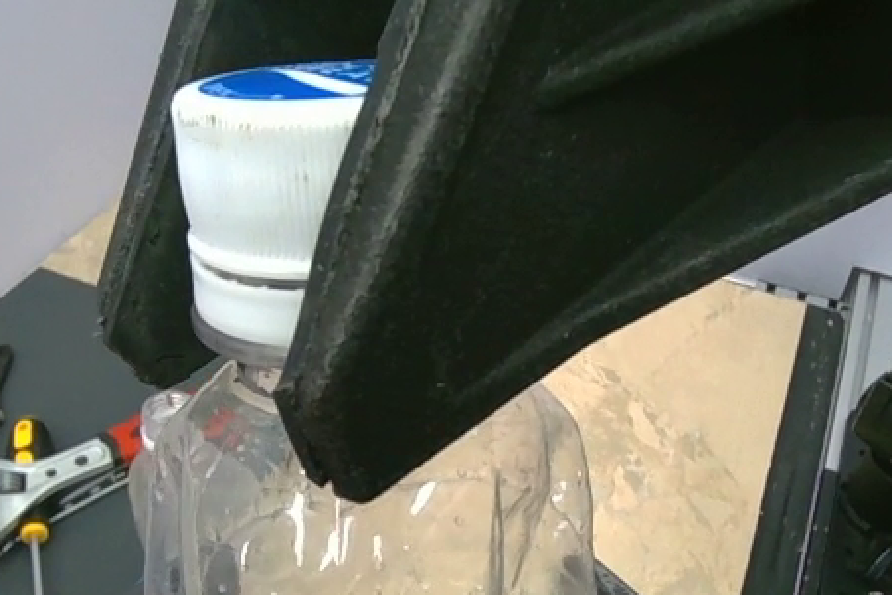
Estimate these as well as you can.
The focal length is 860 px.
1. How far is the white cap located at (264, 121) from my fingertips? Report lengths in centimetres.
9.2
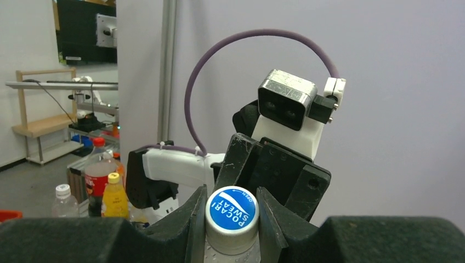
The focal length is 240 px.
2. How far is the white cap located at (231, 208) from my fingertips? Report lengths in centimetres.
1.9
